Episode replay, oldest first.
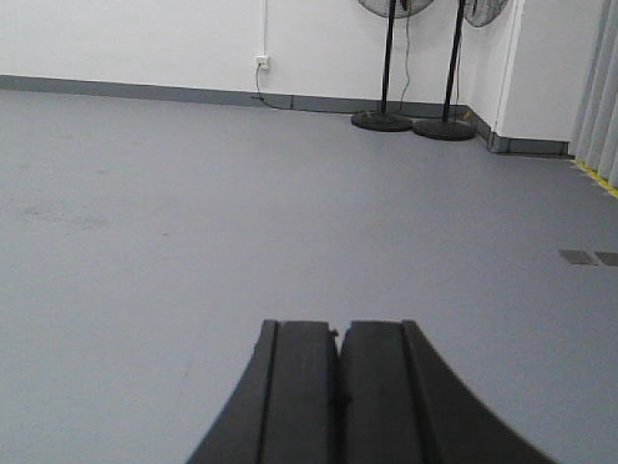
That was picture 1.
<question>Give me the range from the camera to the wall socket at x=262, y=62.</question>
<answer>3.85 m</answer>
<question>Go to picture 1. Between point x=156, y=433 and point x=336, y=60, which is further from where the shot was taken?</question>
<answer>point x=336, y=60</answer>
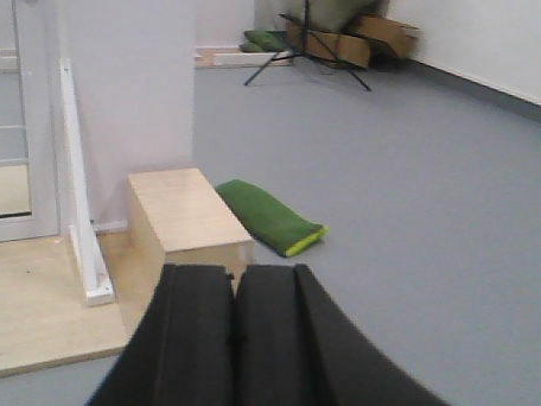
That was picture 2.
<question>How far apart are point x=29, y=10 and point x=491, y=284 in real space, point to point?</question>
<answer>1.57 m</answer>
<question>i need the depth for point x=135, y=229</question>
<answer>1.75 m</answer>
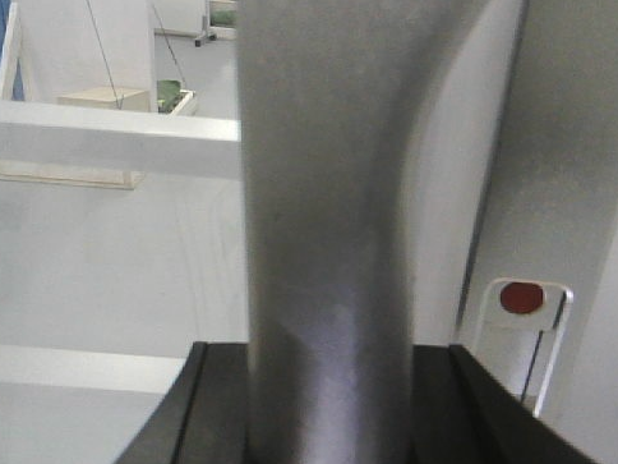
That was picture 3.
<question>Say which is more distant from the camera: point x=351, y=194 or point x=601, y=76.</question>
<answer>point x=601, y=76</answer>
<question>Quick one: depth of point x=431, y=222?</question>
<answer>0.20 m</answer>
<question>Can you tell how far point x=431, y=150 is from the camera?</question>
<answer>0.18 m</answer>
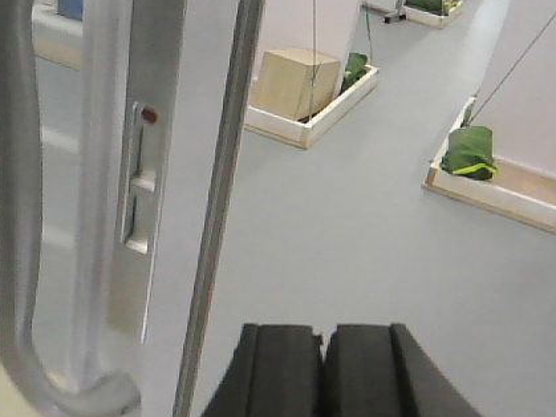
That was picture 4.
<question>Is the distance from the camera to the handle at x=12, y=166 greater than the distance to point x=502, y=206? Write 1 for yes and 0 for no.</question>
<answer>0</answer>
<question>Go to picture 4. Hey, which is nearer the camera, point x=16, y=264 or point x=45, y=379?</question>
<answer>point x=16, y=264</answer>
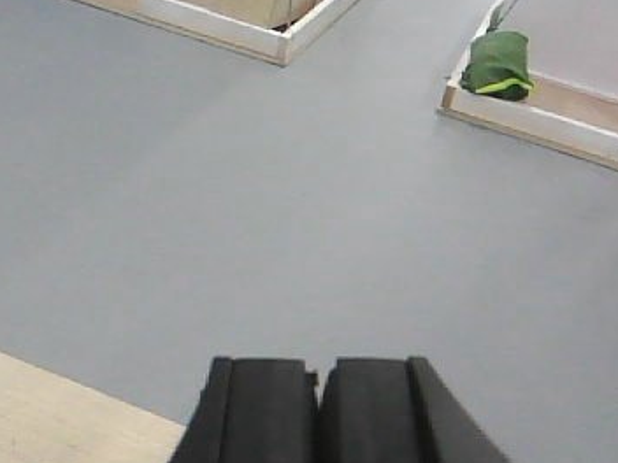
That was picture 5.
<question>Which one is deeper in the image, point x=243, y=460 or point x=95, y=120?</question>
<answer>point x=95, y=120</answer>
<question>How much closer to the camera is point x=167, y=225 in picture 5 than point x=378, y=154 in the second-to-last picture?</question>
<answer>0.89 m</answer>
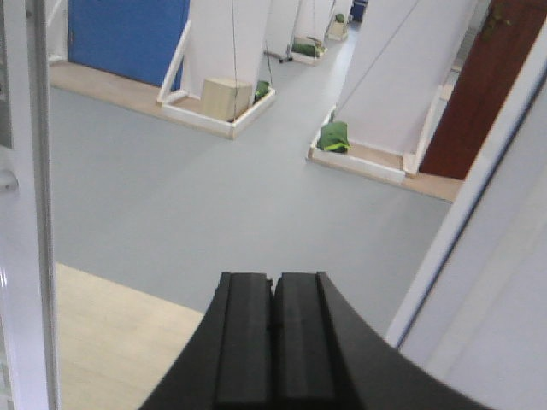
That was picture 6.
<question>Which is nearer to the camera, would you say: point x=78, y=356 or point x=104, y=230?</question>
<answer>point x=78, y=356</answer>
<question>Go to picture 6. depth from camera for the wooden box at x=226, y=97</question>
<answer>2.74 m</answer>
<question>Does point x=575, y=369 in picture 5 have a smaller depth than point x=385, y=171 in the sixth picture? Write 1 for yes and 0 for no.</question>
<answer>1</answer>
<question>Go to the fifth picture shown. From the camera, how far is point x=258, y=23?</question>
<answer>2.72 m</answer>
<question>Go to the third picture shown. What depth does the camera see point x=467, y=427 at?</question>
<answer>0.09 m</answer>
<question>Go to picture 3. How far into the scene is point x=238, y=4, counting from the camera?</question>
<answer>0.07 m</answer>
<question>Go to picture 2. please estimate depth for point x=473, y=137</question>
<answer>3.07 m</answer>
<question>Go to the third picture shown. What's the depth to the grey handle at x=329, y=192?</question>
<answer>0.07 m</answer>
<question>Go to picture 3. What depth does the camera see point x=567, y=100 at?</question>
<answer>0.18 m</answer>
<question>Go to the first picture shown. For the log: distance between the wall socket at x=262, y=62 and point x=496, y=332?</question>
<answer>2.61 m</answer>
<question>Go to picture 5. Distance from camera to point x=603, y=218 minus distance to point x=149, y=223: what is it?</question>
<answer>0.41 m</answer>
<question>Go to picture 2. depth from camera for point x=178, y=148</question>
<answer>1.87 m</answer>
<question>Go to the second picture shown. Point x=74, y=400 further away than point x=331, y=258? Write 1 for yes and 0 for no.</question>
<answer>0</answer>
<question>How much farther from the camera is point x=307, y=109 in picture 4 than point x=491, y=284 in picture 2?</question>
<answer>0.84 m</answer>
